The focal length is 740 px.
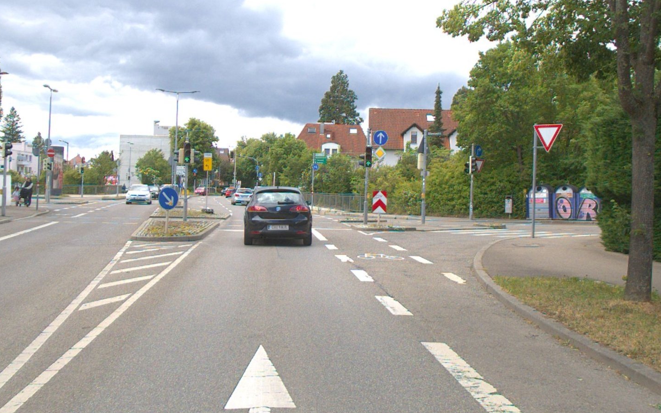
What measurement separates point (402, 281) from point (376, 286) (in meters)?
0.78

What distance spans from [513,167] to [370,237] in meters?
18.9

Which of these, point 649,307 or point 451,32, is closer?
point 649,307

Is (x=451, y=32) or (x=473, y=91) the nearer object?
(x=451, y=32)

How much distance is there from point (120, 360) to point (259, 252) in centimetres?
1012

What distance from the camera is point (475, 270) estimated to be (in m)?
14.0

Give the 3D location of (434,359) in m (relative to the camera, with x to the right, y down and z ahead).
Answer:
(0.91, 1.28, 6.62)

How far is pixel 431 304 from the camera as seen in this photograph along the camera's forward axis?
9678mm

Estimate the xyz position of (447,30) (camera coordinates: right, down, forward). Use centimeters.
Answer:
(172, -246, 1095)

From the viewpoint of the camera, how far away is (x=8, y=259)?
14.2 m

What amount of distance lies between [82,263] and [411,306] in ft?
23.5

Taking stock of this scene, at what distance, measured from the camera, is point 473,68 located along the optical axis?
132 ft

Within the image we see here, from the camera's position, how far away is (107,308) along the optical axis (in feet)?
29.5

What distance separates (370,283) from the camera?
11.4 meters

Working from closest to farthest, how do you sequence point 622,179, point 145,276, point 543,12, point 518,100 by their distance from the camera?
point 543,12 < point 145,276 < point 622,179 < point 518,100

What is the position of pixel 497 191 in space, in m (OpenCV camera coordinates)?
(8.73, -0.78, 39.31)

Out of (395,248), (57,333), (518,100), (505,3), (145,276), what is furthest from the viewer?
(518,100)

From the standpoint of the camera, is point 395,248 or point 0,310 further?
point 395,248

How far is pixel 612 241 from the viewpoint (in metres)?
17.0

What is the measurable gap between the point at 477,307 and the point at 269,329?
3035mm

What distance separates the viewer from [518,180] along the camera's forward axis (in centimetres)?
3913

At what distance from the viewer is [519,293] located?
33.4ft

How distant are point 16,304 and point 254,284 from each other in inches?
137
